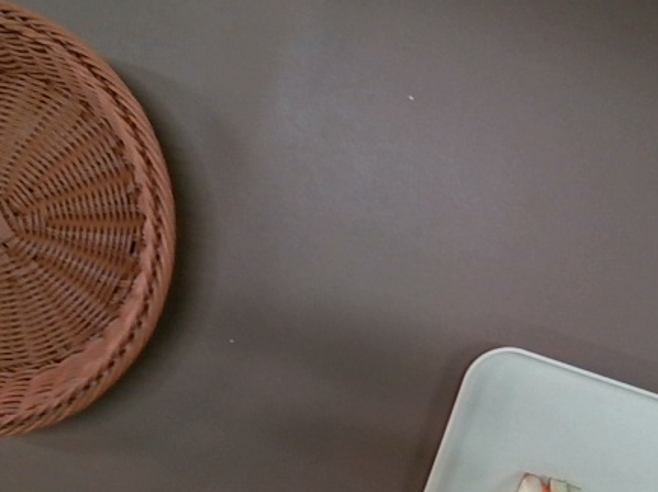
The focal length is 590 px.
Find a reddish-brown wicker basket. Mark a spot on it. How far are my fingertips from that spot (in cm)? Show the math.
Where the fingertips would meet: at (333, 482), depth ~ 16.3 cm
Reddish-brown wicker basket: at (31, 206), depth ~ 42.5 cm
Forward = object depth - fingertip depth = 42.5 - 16.3 = 26.2 cm
Right of the fingertips ~ -24.0 cm
Down from the fingertips ~ -11.7 cm
Distance = sqrt(forward**2 + right**2 + down**2) = sqrt(26.2**2 + (-24.0)**2 + (-11.7)**2) = 37.4 cm
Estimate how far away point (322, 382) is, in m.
0.442
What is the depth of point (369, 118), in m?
0.423
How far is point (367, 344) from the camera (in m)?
0.438
